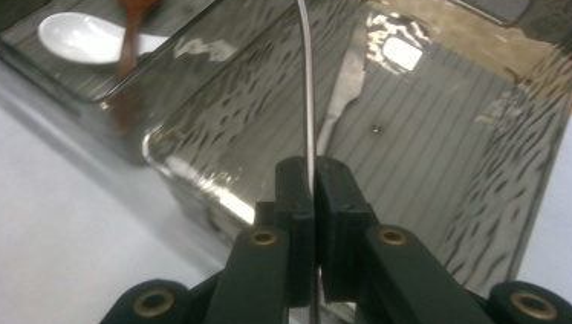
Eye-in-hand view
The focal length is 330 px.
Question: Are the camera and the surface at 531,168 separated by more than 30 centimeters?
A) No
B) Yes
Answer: A

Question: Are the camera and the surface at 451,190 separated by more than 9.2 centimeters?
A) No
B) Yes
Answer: B

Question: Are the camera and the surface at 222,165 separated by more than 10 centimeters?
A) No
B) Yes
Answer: B

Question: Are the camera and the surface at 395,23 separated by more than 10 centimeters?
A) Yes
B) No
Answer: A

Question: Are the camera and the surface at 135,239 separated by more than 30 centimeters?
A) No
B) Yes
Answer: A

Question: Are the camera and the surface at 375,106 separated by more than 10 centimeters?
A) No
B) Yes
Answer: B

